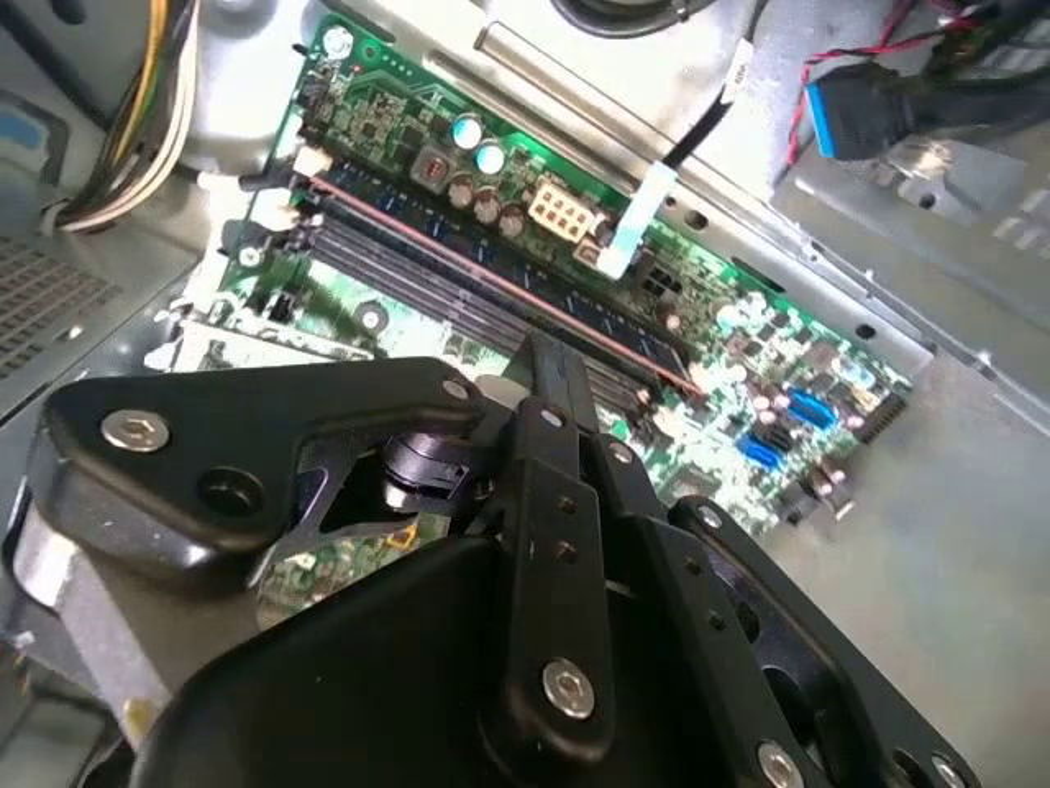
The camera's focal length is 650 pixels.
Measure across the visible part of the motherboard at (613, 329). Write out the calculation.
True size: about 23.8 cm
Opposite edges: (269, 190), (875, 435)
Size in the image = sqrt((875 - 269)^2 + (435 - 190)^2) = 654 px
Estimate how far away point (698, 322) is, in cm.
23.4
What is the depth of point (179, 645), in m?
0.061
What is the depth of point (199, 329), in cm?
19.9
